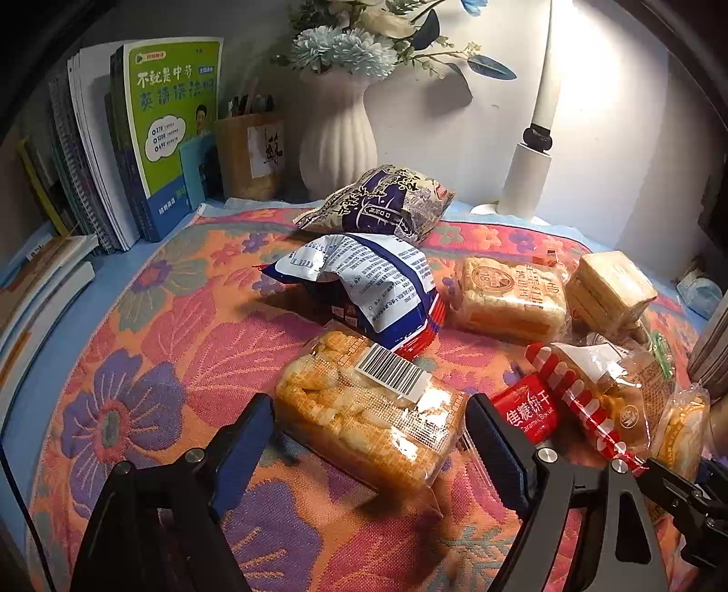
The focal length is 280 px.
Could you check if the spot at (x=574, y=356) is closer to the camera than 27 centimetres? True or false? True.
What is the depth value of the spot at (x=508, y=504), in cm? 6.3 centimetres.
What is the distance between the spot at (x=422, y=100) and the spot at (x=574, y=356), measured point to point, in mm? 340 millimetres.
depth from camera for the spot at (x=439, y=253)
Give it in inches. 9.3 inches.
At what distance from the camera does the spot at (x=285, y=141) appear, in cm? 31.4 centimetres.
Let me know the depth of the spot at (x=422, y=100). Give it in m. 0.271 metres.
